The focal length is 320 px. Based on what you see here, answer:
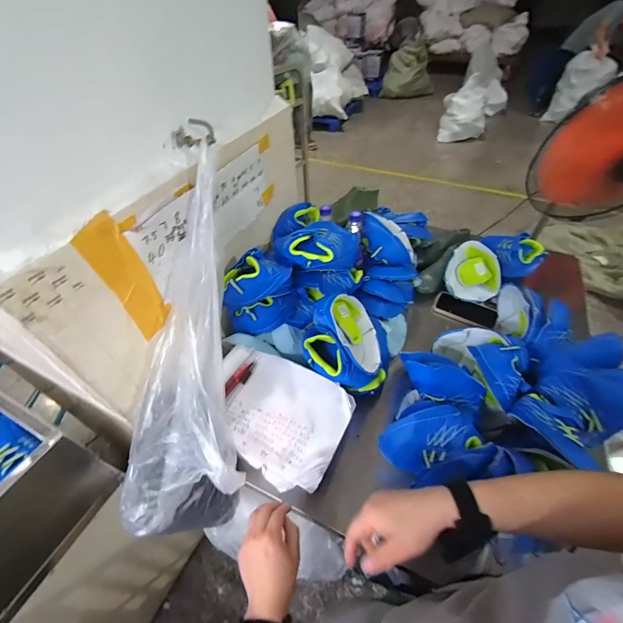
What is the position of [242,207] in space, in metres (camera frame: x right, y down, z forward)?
(-0.140, -0.210, 0.653)

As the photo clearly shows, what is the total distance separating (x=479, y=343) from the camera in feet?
2.33

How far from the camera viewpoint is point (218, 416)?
1.683 feet

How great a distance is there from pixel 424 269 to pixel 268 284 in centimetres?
53.7

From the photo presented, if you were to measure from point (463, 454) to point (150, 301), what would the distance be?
0.54 metres

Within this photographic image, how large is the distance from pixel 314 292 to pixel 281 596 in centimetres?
55.6

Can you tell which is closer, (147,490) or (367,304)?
(147,490)

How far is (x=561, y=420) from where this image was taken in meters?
0.54

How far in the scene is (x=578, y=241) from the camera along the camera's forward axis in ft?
7.18

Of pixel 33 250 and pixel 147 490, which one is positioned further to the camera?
pixel 147 490

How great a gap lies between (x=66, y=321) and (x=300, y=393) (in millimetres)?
389

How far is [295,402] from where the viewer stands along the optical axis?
0.61 meters

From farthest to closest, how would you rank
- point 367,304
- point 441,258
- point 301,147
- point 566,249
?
1. point 566,249
2. point 301,147
3. point 441,258
4. point 367,304

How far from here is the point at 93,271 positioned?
16.70 inches

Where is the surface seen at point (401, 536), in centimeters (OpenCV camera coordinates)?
(9.4, 23.6, 33.9)

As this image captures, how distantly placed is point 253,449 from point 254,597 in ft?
0.64

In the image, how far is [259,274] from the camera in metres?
0.61

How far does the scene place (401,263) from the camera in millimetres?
831

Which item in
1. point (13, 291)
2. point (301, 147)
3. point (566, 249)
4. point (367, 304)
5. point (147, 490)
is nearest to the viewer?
point (13, 291)

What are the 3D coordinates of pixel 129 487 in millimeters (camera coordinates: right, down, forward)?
(-237, 230, 421)

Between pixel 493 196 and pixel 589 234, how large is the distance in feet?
2.15

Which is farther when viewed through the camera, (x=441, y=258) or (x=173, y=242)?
(x=441, y=258)

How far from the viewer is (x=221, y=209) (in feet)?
1.98
